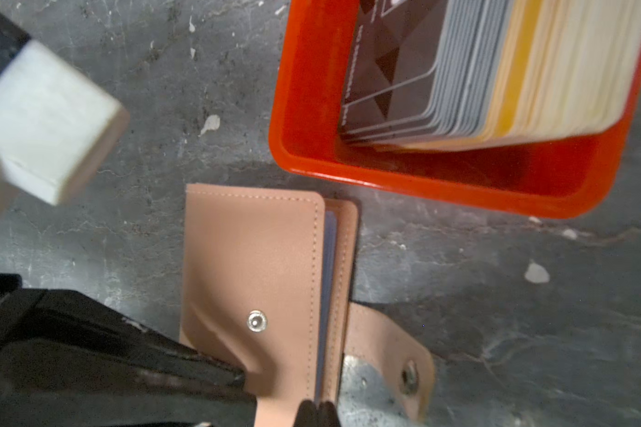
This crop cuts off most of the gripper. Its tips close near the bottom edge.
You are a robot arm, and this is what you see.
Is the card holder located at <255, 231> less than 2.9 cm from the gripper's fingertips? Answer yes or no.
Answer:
No
